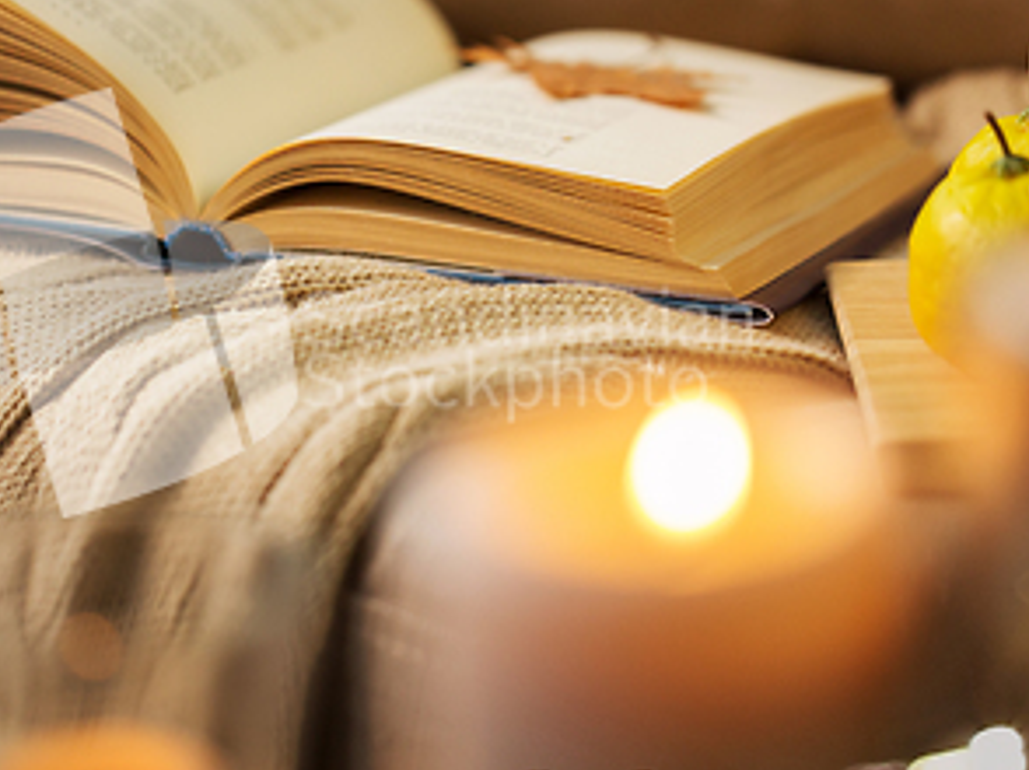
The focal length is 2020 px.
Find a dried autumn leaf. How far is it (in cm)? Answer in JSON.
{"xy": [596, 78], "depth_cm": 43.8}
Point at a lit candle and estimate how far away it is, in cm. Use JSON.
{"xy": [673, 589], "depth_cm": 30.0}
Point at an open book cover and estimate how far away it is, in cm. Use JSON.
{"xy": [274, 82], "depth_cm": 44.4}
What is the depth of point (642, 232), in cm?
36.8
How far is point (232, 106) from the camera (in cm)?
42.6
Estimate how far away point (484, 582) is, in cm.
29.7
